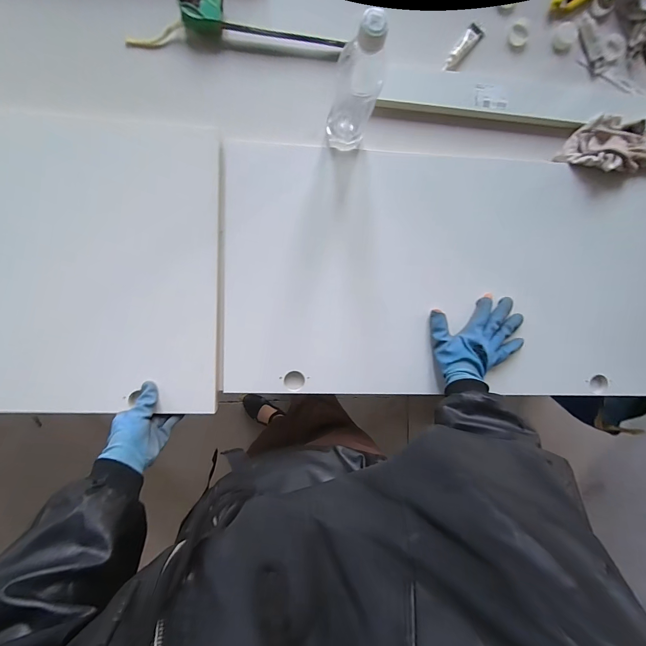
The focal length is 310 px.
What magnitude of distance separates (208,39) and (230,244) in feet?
1.106

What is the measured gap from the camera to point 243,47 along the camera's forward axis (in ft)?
1.733

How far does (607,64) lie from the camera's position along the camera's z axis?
22.40 inches

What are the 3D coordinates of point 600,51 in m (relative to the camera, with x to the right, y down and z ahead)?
(0.496, -0.485, 0.562)

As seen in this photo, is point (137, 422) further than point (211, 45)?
No

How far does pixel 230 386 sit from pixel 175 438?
83.9 cm

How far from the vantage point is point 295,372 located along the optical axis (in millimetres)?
544

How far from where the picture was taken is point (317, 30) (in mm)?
528

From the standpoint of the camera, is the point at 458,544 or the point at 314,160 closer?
the point at 458,544

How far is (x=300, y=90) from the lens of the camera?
566 mm

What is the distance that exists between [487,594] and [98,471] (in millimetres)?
454

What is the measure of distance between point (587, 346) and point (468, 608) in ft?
2.124

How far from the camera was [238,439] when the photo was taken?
127.6cm

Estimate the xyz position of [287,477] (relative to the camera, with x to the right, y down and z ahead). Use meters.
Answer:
(-0.048, 0.207, 0.423)

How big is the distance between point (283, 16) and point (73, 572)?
0.811 m

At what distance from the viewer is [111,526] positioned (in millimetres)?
359

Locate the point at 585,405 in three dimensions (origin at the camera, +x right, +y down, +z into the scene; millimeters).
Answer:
(653, 204, 781)

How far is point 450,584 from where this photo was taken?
175 mm

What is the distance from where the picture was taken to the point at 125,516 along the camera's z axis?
0.379m

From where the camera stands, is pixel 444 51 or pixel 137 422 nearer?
pixel 137 422

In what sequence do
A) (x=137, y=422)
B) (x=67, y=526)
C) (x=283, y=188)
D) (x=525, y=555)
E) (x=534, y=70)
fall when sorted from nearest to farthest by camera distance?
(x=525, y=555) → (x=67, y=526) → (x=137, y=422) → (x=283, y=188) → (x=534, y=70)

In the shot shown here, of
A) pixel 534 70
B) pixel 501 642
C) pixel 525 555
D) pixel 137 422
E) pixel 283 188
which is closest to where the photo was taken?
pixel 501 642

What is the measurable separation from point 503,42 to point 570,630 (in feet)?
2.582
